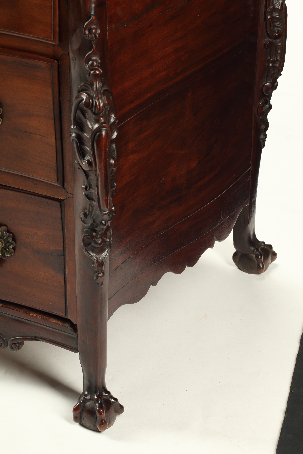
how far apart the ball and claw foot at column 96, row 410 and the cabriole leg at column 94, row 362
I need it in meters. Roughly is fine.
~0.08 m

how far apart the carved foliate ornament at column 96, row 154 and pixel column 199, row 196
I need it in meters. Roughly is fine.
~0.43 m

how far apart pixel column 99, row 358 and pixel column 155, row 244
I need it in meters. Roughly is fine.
~0.24 m

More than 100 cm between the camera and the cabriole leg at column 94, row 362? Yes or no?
Yes

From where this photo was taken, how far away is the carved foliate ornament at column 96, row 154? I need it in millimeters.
Close to 1340 mm.

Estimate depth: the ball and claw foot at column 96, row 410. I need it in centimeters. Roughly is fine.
154 cm.

